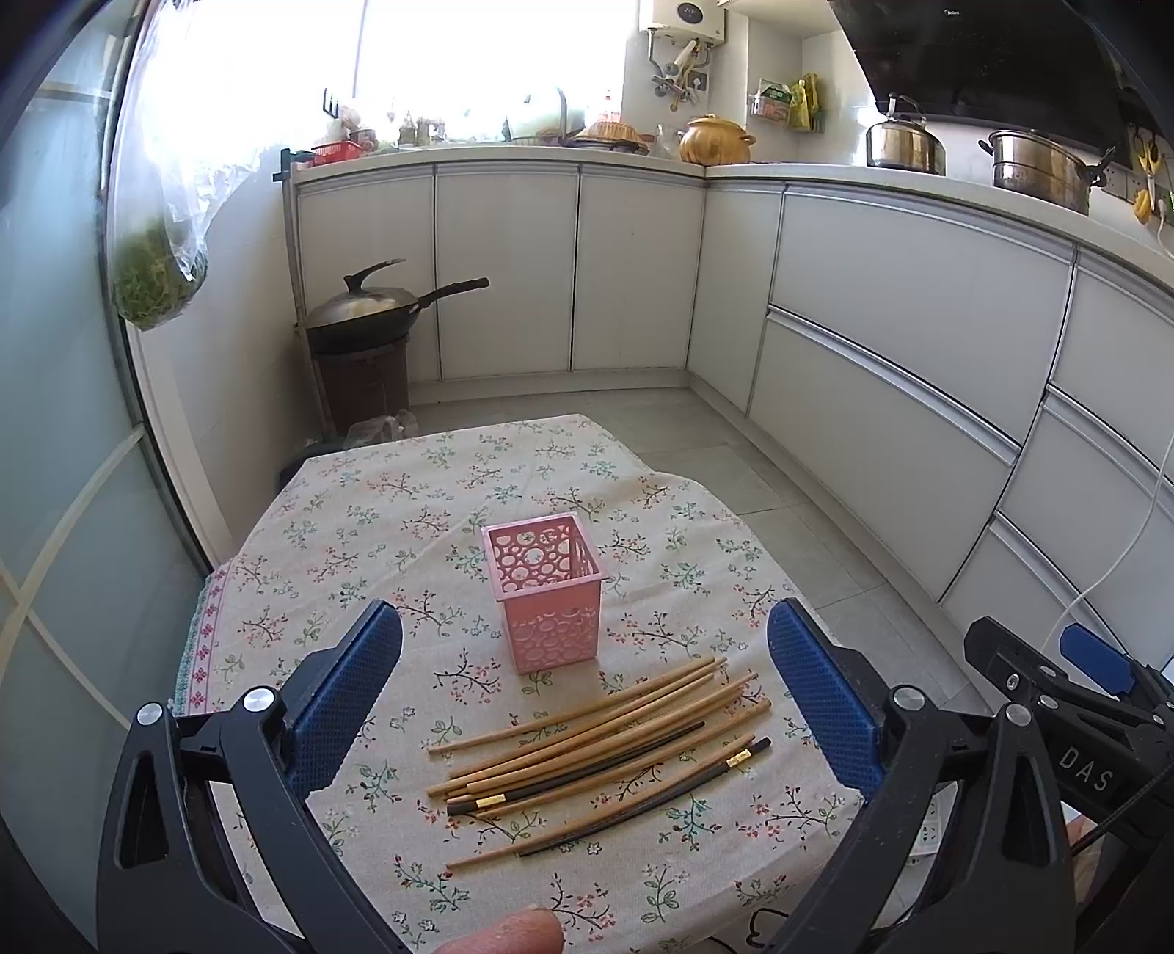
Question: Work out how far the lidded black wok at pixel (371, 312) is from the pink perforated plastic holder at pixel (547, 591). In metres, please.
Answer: About 0.840 metres apart.

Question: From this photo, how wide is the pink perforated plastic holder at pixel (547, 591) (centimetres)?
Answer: Looks like 7.1 centimetres.

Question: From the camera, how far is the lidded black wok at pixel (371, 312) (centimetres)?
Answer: Around 85.5 centimetres.

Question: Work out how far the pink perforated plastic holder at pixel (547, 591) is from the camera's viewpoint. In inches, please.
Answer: It's 11.3 inches away.

